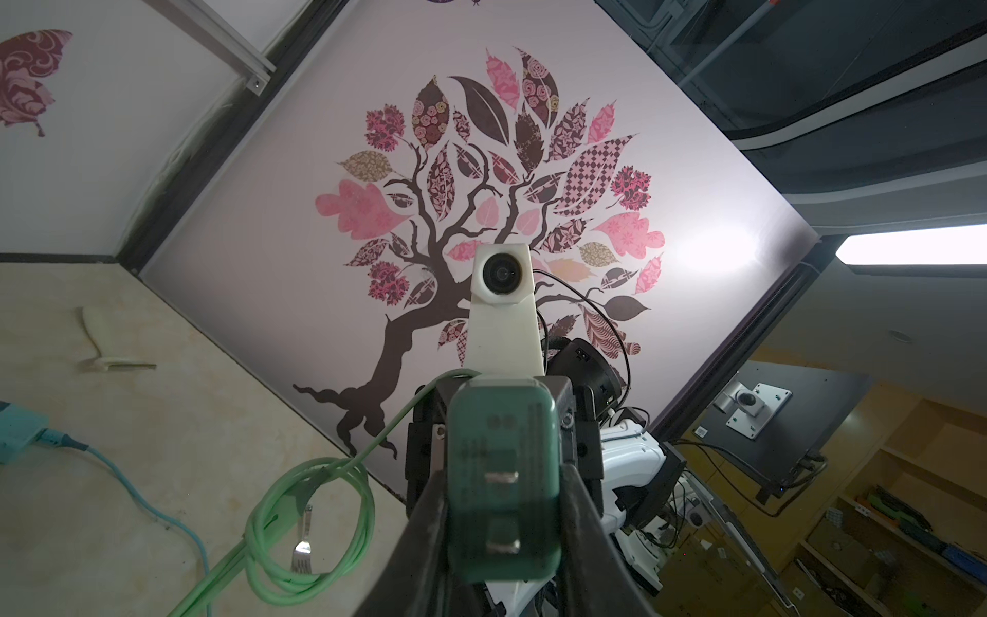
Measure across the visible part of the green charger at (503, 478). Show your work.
True span ≈ 2.6 cm
Edge pixels: (447, 479), (559, 478)
Span in pixels = √((559 − 447)² + (479 − 478)²) = 112 px
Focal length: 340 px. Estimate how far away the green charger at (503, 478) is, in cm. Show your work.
Distance from the camera = focal length × true span / span in pixels = 340 × 2.6 / 112 = 7.9 cm
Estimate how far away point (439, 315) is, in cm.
71.1
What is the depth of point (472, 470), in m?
0.080
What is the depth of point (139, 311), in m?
0.562
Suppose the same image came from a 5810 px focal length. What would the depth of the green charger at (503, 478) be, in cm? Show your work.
Distance from the camera = focal length × true span / span in pixels = 5810 × 2.6 / 112 = 134.9 cm
